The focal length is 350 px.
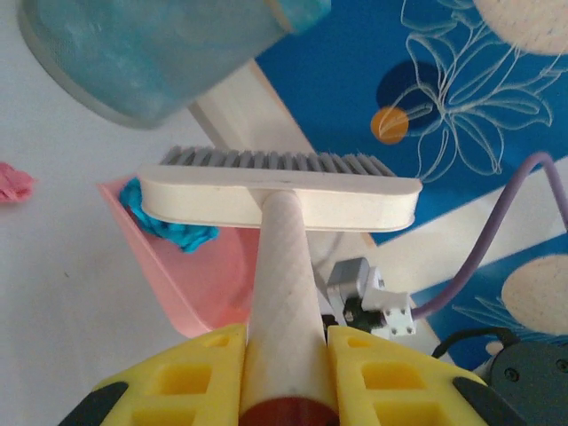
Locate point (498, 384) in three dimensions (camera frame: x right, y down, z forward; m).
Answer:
(0.112, 0.090, 0.181)

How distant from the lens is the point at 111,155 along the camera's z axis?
0.408 meters

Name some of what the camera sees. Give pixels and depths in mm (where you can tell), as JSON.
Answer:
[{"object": "blue-green wad", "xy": [169, 227]}, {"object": "cream brush handle", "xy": [284, 266], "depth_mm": 112}, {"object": "pink dustpan", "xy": [209, 280]}]

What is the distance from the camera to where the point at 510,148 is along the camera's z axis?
552mm

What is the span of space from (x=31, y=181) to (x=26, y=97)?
128 mm

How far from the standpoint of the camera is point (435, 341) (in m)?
0.716

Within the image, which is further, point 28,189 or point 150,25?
point 150,25

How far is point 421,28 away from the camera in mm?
521

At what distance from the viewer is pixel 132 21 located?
1.109 ft

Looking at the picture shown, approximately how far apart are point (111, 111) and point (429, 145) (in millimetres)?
480

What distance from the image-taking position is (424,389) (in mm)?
66

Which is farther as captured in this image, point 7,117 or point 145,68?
point 145,68

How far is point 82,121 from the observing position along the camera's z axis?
39.5cm

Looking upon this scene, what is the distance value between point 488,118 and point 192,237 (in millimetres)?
526

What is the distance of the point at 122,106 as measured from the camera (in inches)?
16.52

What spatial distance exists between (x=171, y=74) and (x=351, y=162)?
272mm

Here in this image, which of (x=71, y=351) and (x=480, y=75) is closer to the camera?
(x=71, y=351)

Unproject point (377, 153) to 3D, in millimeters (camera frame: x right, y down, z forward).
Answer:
(162, -102, 609)
